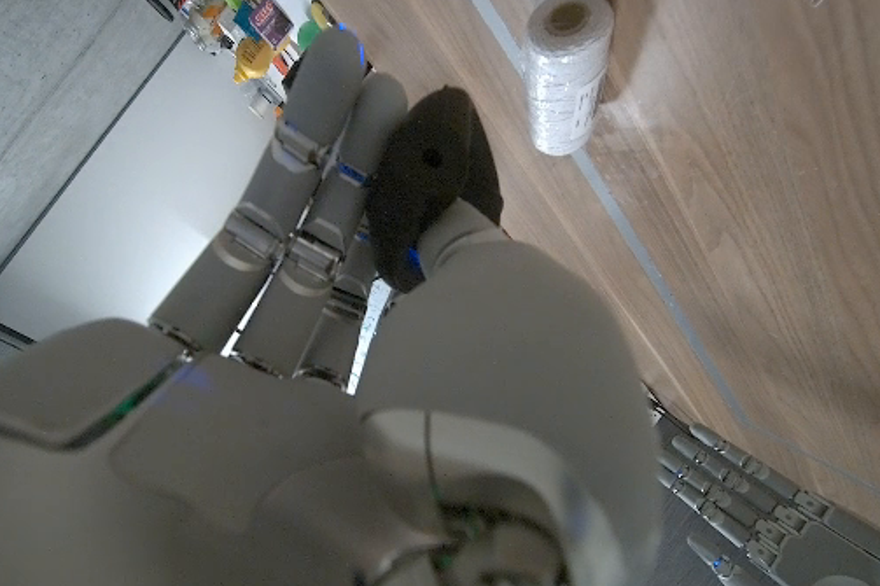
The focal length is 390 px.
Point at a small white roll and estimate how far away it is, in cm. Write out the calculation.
Location: (567, 46)
Edges: (523, 67), (603, 77)
Size in the image = sqrt((603 - 523)^2 + (77 - 67)^2) = 81 px
Real size: about 5.0 cm
Distance = focal length * real size / size in the image = 390 * 5.0 / 81 = 24.1 cm
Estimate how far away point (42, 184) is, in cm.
161.5
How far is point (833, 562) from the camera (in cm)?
34.4
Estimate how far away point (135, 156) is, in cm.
192.2
